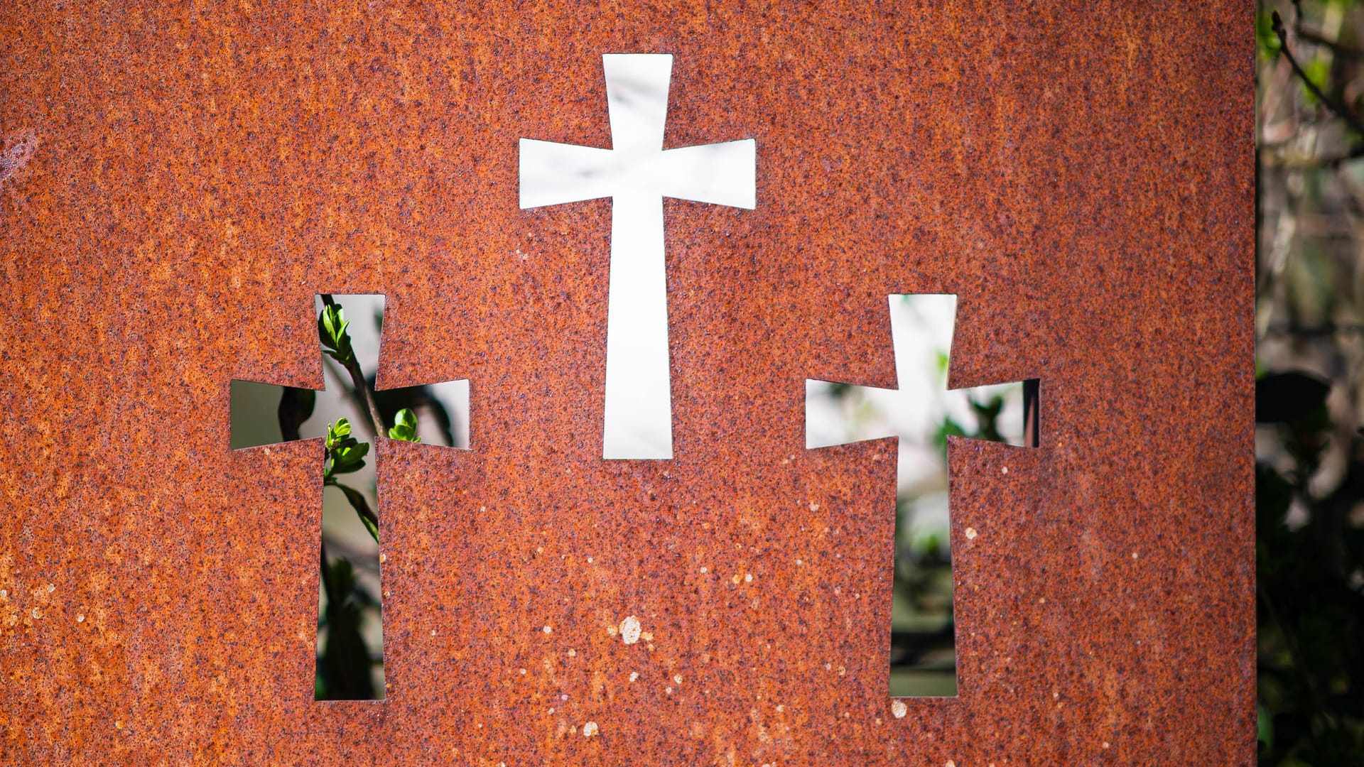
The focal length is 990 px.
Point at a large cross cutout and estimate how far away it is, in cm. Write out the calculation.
Location: (361, 417)
Endpoints: (345, 296), (345, 697)
Span in the image = 697 − 296 = 401 px
Actual span ≈ 20.5 cm
Distance from the camera = focal length × actual span ÷ span in the image = 990 × 20.5 ÷ 401 = 50.6 cm
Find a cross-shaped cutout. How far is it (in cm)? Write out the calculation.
Location: (639, 234)
Endpoints: (639, 53), (639, 457)
Span in the image = 457 − 53 = 404 px
Actual span ≈ 19.5 cm
Distance from the camera = focal length × actual span ÷ span in the image = 990 × 19.5 ÷ 404 = 47.8 cm
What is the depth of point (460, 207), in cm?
47.8
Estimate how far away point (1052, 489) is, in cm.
48.0
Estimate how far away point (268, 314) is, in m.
0.476
